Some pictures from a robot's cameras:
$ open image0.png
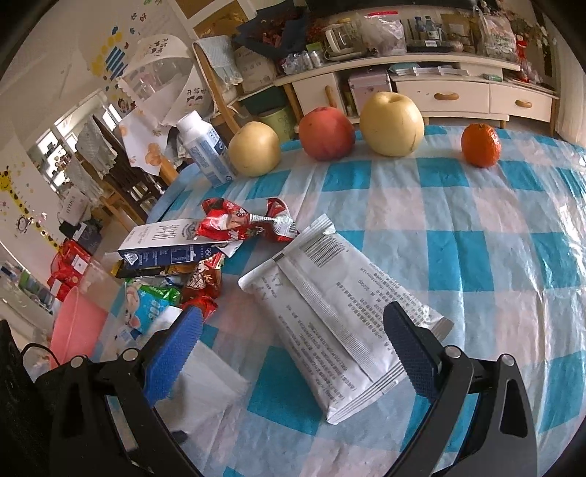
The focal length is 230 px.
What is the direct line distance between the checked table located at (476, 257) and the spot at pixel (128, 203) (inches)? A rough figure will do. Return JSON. {"value_in": 75}
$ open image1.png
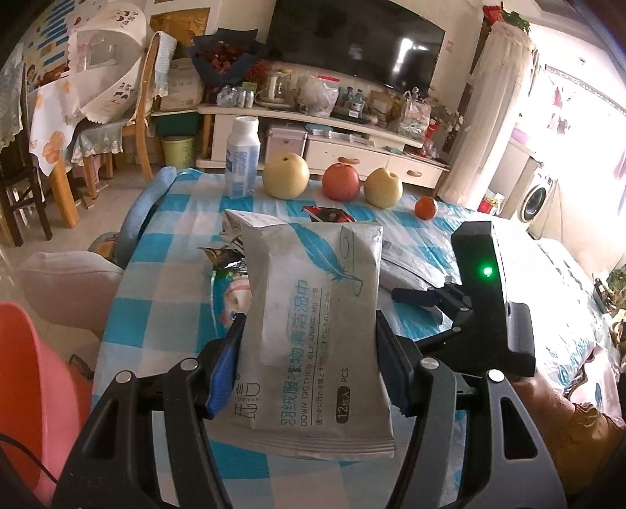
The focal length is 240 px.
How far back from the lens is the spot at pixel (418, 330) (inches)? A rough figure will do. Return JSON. {"value_in": 10}
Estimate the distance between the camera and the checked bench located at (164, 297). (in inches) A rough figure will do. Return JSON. {"value_in": 9}
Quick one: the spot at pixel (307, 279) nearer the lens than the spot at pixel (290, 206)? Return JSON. {"value": true}
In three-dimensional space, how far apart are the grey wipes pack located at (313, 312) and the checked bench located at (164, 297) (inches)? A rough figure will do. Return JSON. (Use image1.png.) {"value_in": 8}
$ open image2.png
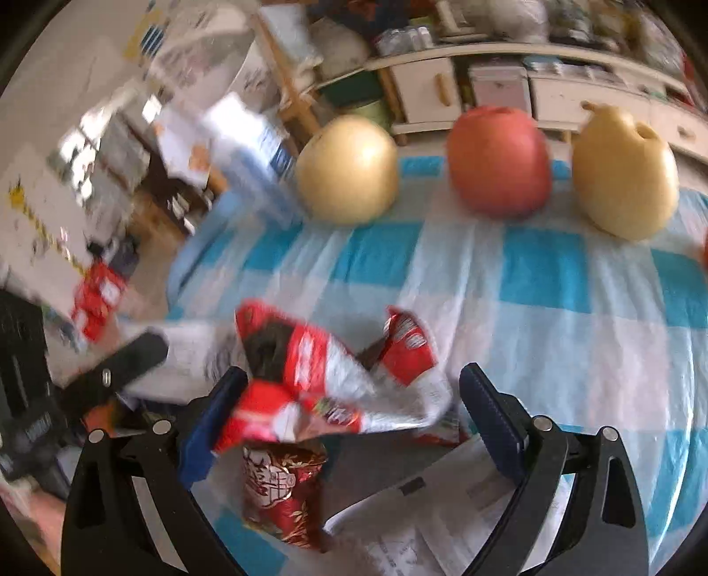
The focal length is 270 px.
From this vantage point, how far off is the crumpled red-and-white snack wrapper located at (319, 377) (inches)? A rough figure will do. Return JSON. {"value_in": 4}
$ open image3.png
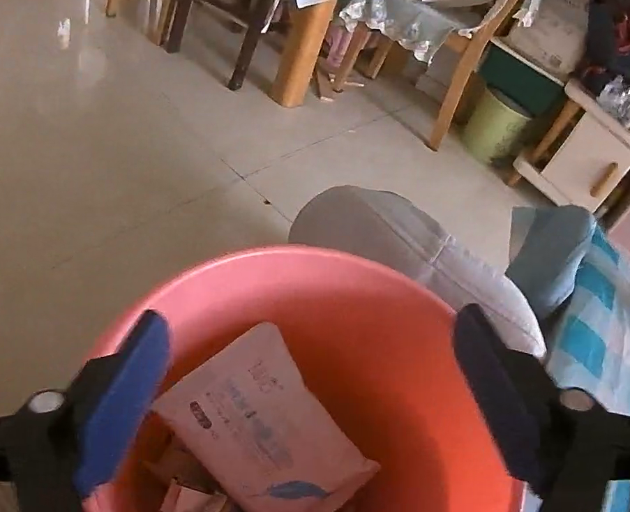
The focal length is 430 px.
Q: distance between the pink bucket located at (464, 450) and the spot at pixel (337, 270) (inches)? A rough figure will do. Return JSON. {"value_in": 5}
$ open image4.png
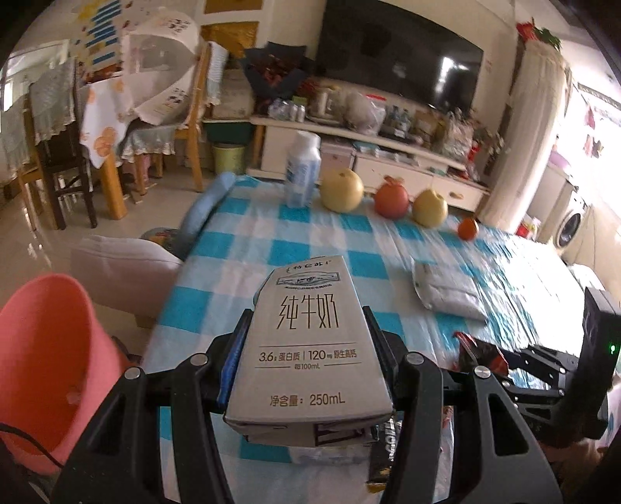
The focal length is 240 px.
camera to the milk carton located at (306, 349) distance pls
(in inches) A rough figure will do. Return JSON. {"value_in": 3}
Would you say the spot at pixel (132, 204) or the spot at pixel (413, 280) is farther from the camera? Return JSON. {"value": "spot at pixel (132, 204)"}
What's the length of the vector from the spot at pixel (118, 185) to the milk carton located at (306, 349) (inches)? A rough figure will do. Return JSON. {"value_in": 55}
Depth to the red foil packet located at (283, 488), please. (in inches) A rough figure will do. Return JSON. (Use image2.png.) {"value_in": 4}
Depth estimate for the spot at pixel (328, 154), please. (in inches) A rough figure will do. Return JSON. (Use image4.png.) {"value_in": 51}
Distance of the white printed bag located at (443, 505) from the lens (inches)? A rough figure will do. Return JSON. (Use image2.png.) {"value_in": 3}
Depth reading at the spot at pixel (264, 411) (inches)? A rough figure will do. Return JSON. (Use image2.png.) {"value_in": 3}
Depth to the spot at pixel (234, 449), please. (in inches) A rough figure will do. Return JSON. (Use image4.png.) {"value_in": 5}
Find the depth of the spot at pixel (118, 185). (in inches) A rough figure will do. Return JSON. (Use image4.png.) {"value_in": 38}
